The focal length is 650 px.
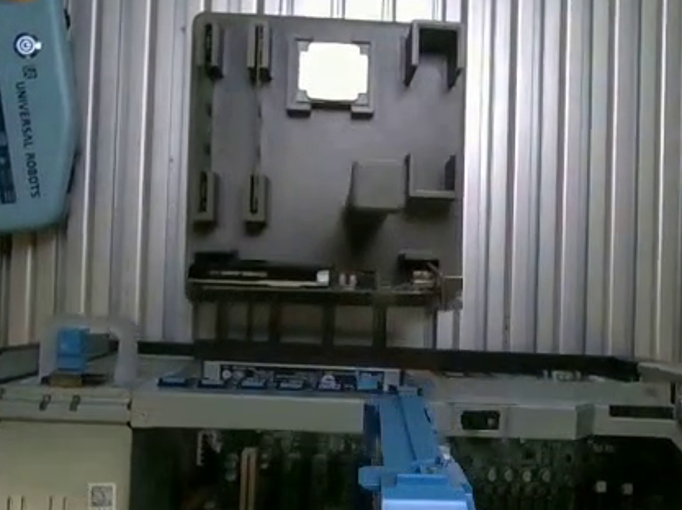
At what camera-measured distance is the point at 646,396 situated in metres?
0.357

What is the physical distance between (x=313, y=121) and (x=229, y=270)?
14.3 cm

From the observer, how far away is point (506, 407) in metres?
0.318

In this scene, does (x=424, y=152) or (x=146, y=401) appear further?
(x=424, y=152)

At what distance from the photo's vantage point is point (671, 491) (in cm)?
42.2

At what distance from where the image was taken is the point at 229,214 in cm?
47.9

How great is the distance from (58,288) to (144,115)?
0.473ft

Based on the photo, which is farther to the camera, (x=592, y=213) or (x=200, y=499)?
(x=592, y=213)

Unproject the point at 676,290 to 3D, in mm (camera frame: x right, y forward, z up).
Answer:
(266, 497, -28)

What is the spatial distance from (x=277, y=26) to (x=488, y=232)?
223 millimetres

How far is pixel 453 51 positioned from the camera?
18.90 inches

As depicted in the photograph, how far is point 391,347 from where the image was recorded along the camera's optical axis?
0.486m

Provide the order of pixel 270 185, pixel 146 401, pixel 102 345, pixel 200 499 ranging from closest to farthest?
pixel 146 401, pixel 102 345, pixel 200 499, pixel 270 185

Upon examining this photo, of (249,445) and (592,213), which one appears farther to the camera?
(592,213)

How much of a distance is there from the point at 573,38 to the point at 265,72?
24.4 cm

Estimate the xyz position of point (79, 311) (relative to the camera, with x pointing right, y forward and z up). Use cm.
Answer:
(-19.3, 48.0, -4.2)

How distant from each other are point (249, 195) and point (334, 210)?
2.52 inches

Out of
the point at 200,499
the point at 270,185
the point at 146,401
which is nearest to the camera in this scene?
the point at 146,401

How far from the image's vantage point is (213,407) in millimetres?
313

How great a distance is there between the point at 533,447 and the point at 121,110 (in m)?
0.398

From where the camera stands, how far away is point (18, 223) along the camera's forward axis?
45.4 cm

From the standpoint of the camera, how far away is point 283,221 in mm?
480

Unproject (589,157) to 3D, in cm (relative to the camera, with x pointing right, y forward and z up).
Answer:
(19.6, 50.3, 7.7)
